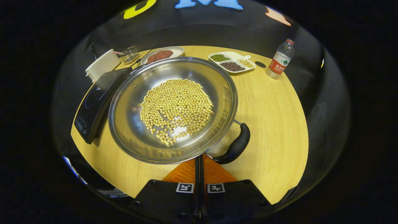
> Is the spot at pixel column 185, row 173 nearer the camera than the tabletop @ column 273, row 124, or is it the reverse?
The spot at pixel column 185, row 173.
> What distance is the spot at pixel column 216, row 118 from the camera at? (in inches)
About 7.4 in.
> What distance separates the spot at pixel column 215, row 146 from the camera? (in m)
About 0.191 m.
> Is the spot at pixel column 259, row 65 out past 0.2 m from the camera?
Yep.
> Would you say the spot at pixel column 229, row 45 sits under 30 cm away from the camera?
Nope.
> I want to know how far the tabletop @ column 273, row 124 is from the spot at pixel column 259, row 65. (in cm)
About 32.8 cm.
